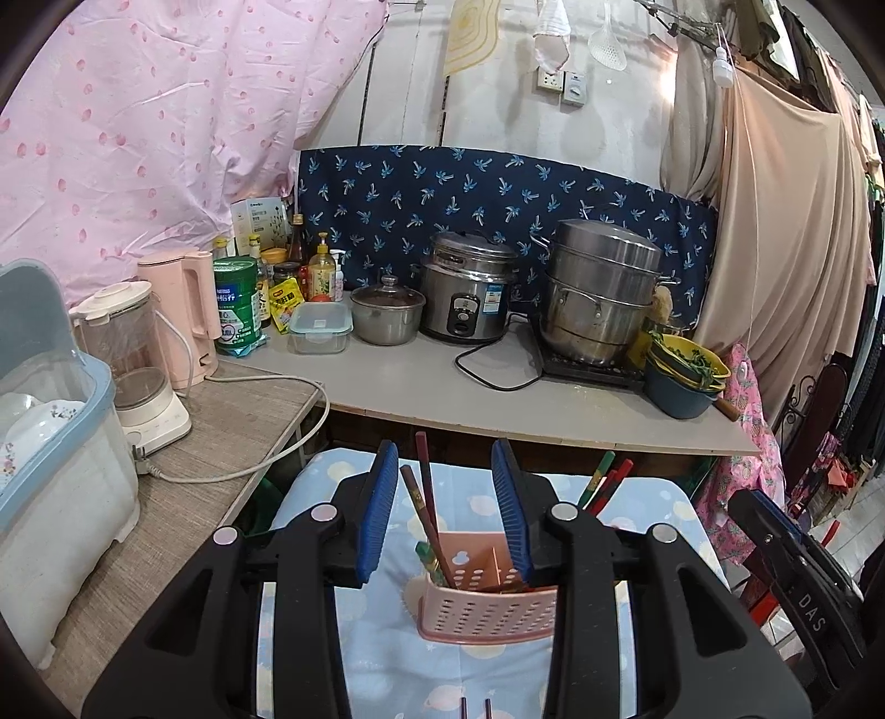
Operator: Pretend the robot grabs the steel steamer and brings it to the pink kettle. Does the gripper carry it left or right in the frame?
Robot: Left.
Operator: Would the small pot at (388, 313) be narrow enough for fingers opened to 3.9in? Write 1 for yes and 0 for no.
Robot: 0
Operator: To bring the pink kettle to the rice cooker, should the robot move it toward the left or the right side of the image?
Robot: Right.
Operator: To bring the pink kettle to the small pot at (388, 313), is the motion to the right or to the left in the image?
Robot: Right.
